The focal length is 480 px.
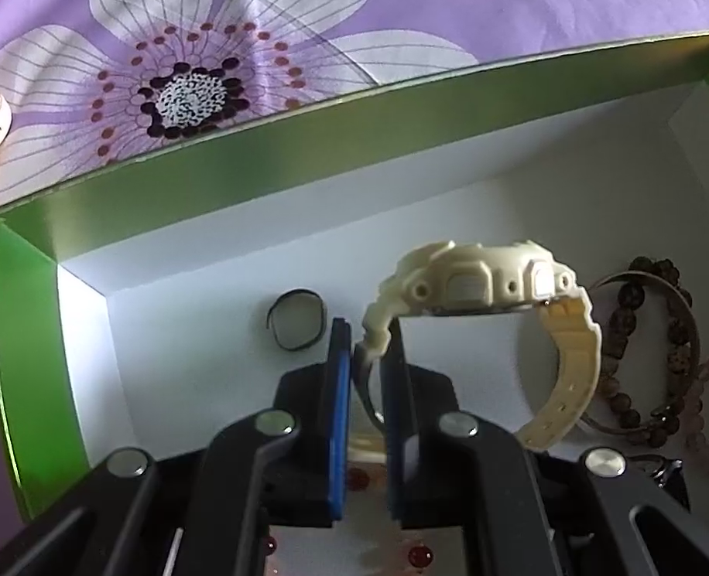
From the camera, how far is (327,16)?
20.5 centimetres

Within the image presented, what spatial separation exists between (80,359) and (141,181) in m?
0.061

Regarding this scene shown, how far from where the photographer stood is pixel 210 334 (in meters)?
0.158

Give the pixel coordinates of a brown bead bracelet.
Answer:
(649, 339)

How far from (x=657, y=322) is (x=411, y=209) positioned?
0.112m

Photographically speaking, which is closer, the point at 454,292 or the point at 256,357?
the point at 454,292

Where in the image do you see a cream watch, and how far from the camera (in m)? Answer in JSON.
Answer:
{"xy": [479, 289], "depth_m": 0.103}

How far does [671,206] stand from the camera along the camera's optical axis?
182 millimetres

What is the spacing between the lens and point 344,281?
0.166m

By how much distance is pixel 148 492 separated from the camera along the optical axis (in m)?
0.069

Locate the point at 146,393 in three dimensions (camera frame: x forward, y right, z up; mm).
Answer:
(150, -71, -39)

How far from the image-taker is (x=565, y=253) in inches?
6.79

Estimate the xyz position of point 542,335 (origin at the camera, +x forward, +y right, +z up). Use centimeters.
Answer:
(16.4, 6.8, -1.9)

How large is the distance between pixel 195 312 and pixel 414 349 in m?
0.076

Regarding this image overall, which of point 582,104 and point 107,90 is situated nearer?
point 582,104

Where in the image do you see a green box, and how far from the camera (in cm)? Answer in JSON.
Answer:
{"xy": [224, 177], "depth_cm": 11.5}

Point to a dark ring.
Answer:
[295, 328]

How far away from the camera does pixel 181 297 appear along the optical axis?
16.0cm

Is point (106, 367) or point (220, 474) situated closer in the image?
point (220, 474)

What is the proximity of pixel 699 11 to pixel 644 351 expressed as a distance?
0.894ft

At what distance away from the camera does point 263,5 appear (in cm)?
20.6
